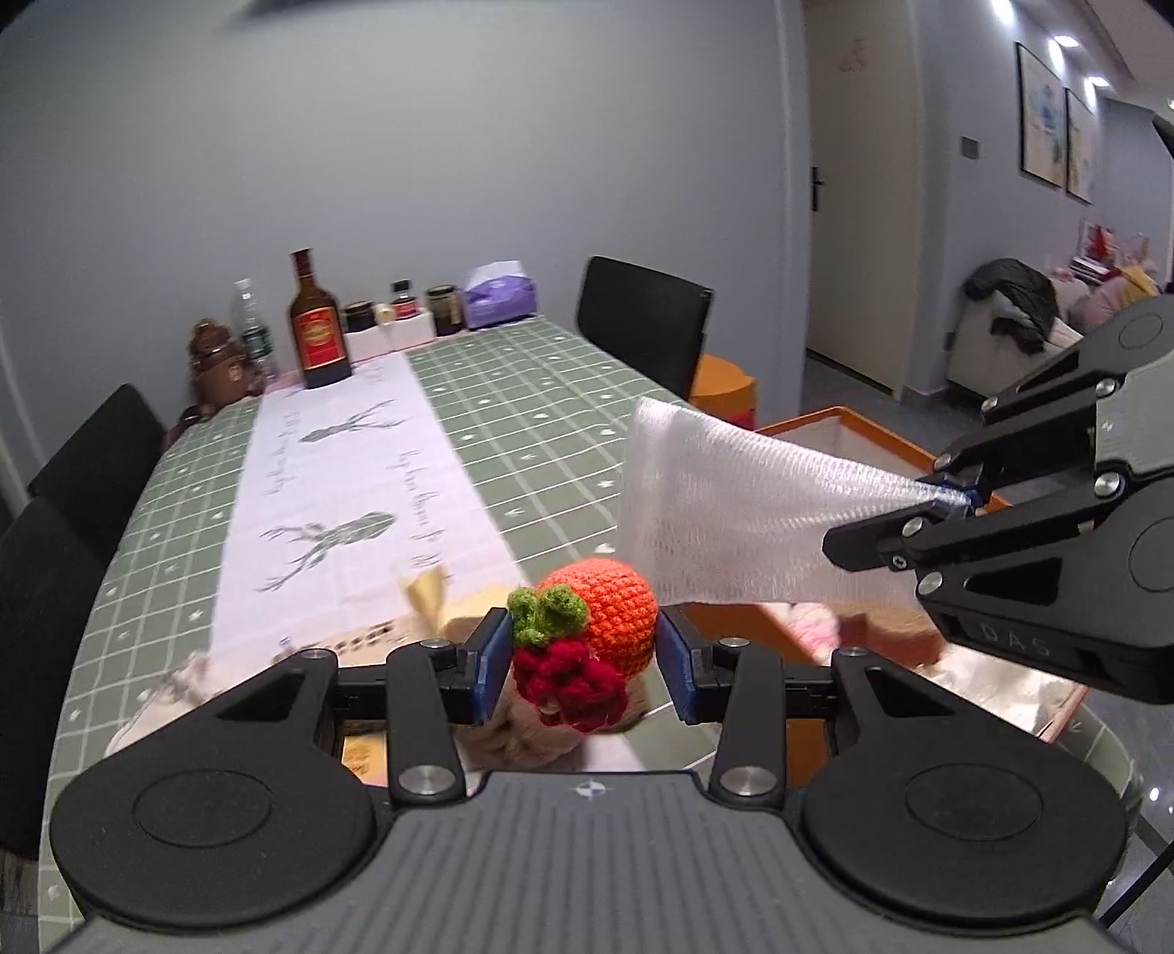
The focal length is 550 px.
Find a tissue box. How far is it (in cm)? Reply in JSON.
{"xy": [500, 297], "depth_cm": 106.5}
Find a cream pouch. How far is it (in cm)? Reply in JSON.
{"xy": [168, 686], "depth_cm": 33.0}
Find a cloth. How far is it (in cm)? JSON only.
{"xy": [726, 514], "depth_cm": 20.0}
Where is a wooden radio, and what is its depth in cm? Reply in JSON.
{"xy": [382, 634], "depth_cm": 30.7}
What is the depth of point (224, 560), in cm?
49.4
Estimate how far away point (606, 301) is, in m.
0.979
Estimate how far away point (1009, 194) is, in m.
1.824
